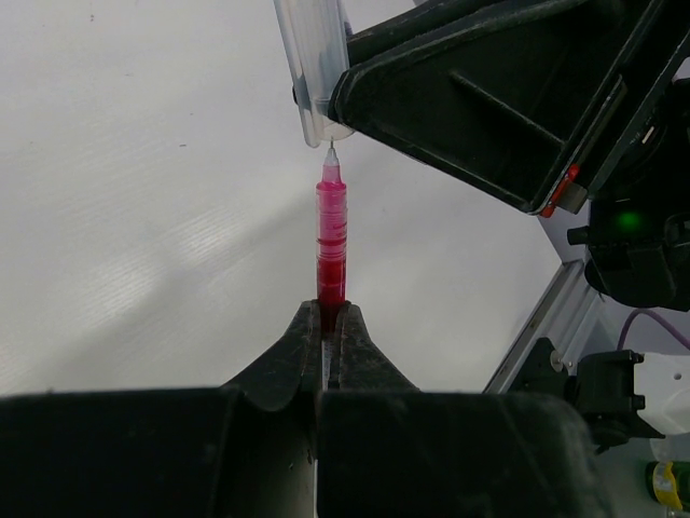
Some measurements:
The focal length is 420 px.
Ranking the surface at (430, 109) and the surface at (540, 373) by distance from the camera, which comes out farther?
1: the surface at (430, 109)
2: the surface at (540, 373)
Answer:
2
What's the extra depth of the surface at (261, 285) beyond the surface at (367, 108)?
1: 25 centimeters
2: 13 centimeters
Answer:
1
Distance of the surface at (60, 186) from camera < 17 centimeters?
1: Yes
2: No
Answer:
2
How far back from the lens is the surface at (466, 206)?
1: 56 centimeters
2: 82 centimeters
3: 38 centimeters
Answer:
1
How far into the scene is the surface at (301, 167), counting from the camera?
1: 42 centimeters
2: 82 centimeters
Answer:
1
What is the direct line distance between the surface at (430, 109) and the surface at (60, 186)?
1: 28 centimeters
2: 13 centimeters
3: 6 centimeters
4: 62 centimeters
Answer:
1
